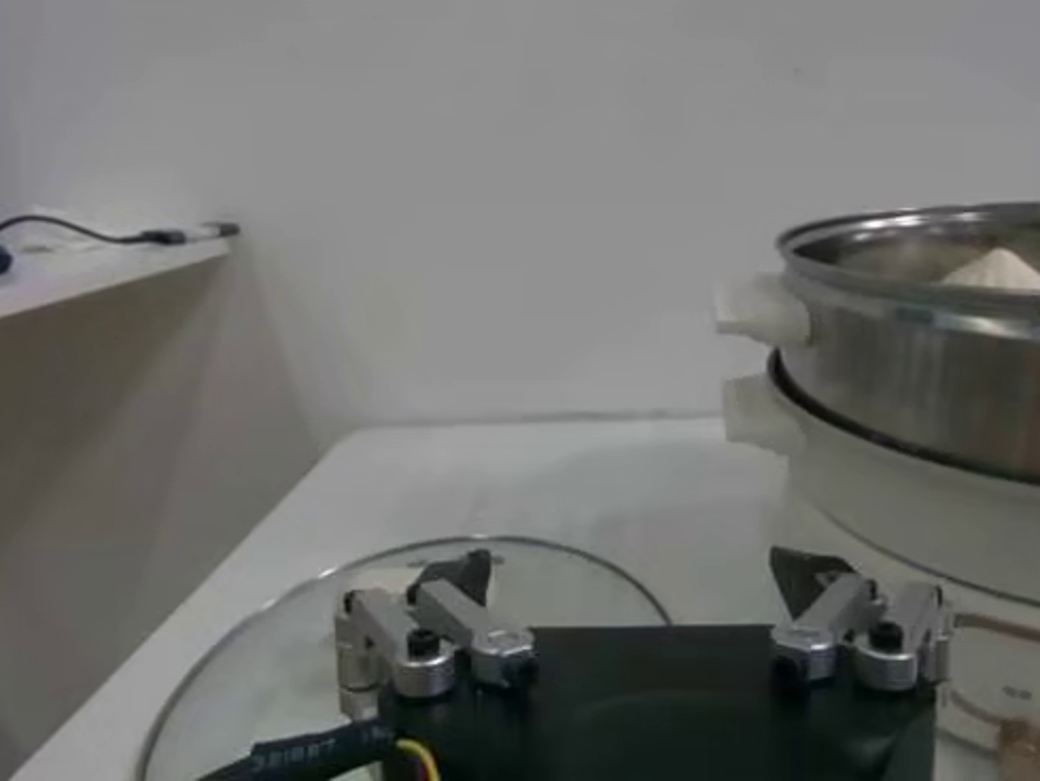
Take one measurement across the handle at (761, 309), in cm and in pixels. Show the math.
True size ≈ 4.8 cm
Edge pixels: (714, 309), (807, 309)
Size in the image = 807 - 714 = 93 px
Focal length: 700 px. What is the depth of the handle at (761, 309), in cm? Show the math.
Distance = focal length × true size / size in the image = 700 × 4.8 / 93 = 36.1 cm
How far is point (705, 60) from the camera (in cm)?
61.0
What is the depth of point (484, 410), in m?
0.745
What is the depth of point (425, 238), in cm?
68.6
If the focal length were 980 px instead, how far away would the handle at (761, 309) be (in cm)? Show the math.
Distance = focal length × true size / size in the image = 980 × 4.8 / 93 = 50.6 cm
